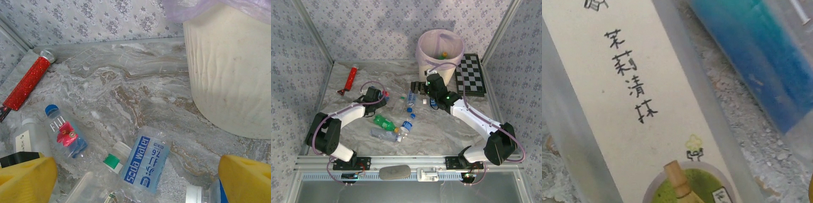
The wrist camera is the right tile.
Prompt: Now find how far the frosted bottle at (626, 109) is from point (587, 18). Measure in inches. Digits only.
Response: 1.2

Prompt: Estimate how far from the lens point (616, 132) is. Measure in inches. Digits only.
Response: 3.2

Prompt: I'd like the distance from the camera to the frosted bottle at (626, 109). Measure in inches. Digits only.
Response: 3.3

